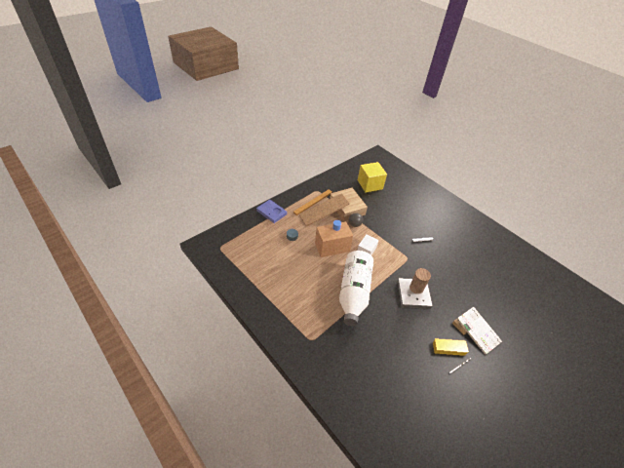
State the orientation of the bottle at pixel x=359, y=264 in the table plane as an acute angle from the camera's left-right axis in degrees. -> 79°
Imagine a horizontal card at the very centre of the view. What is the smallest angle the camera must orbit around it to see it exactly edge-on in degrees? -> 47°
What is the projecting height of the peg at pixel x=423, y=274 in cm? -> 5.5 cm
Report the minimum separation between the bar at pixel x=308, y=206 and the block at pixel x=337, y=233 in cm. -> 11.1 cm
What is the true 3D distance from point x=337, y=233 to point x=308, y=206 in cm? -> 17.6 cm
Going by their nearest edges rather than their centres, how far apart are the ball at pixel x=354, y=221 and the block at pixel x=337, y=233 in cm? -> 4.1 cm
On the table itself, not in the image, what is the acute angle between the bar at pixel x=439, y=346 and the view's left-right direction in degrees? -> 3°
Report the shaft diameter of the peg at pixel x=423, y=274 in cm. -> 3.5 cm
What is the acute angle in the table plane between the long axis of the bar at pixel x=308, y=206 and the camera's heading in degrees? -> 41°
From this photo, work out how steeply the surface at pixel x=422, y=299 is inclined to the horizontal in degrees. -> 1°
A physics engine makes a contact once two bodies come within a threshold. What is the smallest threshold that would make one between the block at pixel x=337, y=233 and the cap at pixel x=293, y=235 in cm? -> 4.8 cm
